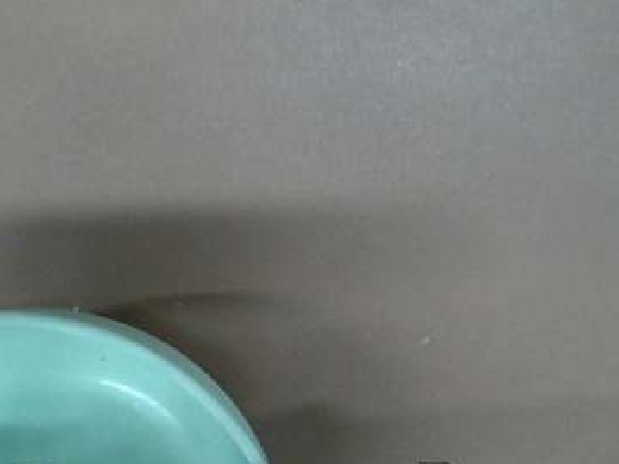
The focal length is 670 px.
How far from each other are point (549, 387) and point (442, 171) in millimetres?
75

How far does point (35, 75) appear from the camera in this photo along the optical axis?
0.626ft

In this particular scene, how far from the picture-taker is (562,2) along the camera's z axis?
191 millimetres

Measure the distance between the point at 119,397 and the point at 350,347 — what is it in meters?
0.072

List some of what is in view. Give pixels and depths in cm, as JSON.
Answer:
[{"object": "bowl", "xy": [100, 459], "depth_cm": 20.2}]

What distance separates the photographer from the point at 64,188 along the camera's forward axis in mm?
196

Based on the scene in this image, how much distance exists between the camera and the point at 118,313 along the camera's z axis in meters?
0.202

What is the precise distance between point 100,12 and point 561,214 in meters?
0.146

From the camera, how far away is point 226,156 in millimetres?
195

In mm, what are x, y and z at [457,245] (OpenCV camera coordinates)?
(44, 4, 200)

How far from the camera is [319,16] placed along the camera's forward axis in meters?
0.190

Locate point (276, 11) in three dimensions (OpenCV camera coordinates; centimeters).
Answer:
(-0.9, -6.3, 18.9)

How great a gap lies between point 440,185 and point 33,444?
14.6cm

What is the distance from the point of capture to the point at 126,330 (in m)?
0.185

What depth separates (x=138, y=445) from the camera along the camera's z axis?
201 mm
